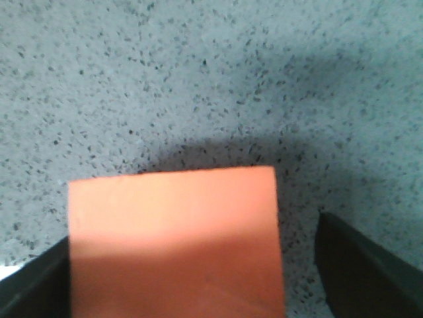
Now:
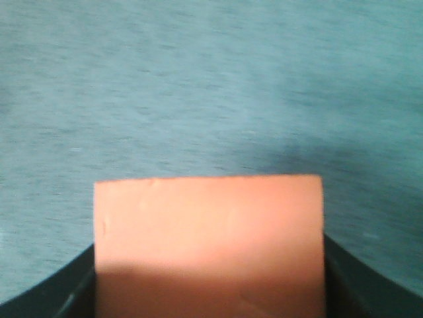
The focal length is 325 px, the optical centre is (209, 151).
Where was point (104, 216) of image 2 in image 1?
moved
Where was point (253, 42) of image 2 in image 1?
out of view
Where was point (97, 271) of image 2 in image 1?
on the gripper
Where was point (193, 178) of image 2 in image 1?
moved
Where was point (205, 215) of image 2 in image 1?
moved
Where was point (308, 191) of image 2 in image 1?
moved
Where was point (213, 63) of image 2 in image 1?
out of view
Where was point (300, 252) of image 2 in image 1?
moved
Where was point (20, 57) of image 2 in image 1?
out of view
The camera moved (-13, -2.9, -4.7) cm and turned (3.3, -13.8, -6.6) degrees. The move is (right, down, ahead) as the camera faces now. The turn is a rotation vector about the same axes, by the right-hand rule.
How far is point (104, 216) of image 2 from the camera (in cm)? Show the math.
In image 1: it moved, so can't triangulate
Depth by eye ≈ 8.5 cm
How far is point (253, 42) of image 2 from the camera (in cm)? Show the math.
In image 1: out of view, so can't triangulate
Depth by eye ≈ 25.1 cm
